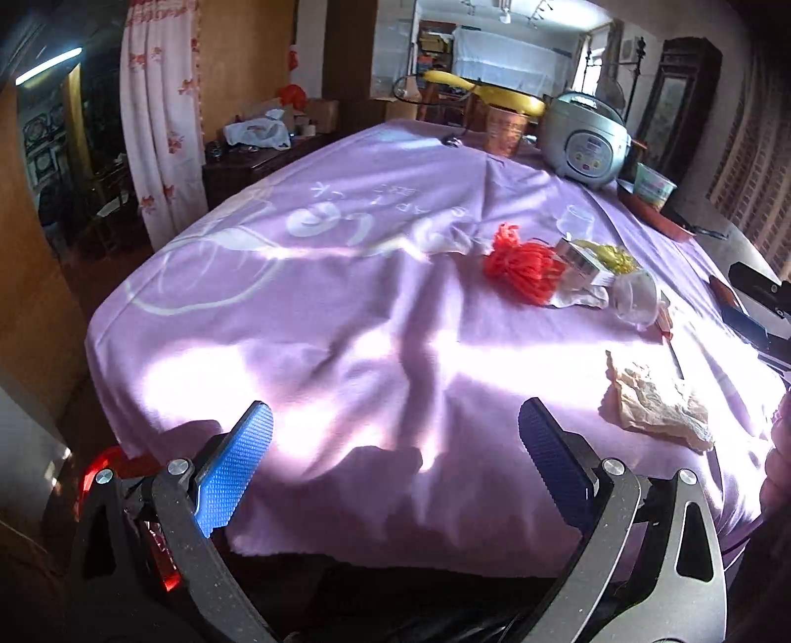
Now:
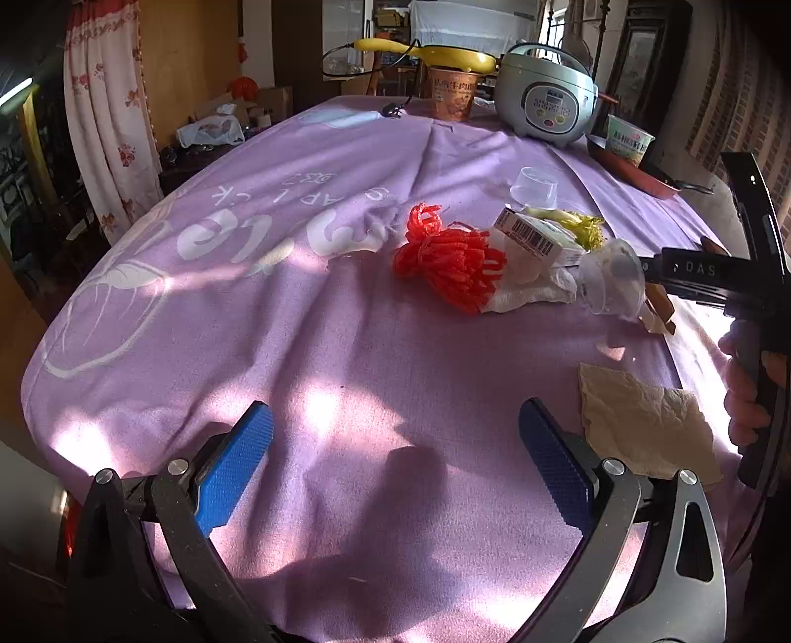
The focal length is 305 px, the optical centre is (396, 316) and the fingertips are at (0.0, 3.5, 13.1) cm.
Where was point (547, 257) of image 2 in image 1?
[589, 276]
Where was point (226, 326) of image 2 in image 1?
[352, 290]
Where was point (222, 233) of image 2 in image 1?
[329, 221]
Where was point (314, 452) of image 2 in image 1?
[447, 379]
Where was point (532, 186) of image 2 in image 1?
[575, 221]
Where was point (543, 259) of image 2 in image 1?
[585, 277]
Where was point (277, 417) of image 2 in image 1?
[412, 356]
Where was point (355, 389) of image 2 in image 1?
[467, 344]
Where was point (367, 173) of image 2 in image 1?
[445, 193]
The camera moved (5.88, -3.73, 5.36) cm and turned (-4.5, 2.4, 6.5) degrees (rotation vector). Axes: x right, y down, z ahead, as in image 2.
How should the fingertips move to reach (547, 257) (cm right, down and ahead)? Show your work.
Match in image 1: (589, 276)
Lens distortion: too large to triangulate
Depth ≈ 15.3 cm
Right of the camera ≈ 8.4 cm
Down from the camera ≈ -3.3 cm
From the fingertips = (right, down, depth) - fingertips = (8.4, -3.3, 15.3) - (0.0, 3.5, 13.1) = (8.4, -6.8, 2.2) cm
Between the fingers? no
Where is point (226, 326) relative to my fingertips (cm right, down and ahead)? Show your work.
Match in image 1: (352, 290)
Lens distortion: too large to triangulate
Depth ≈ 16.2 cm
Right of the camera ≈ -10.2 cm
Down from the camera ≈ 0.6 cm
From the fingertips = (right, down, depth) - fingertips = (-10.2, 0.6, 16.2) - (0.0, 3.5, 13.1) = (-10.2, -2.9, 3.1) cm
Between the fingers? no
